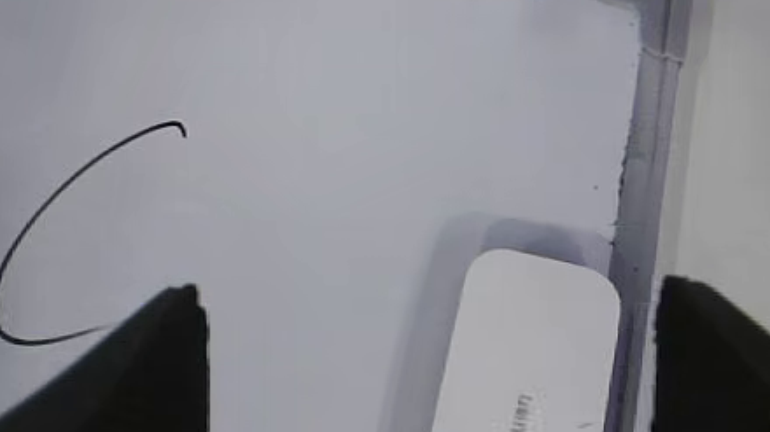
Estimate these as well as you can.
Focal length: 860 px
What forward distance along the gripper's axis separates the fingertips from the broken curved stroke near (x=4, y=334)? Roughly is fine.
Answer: 20 cm
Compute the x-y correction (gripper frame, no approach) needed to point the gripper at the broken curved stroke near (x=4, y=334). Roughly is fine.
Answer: 17 cm left and 14 cm down
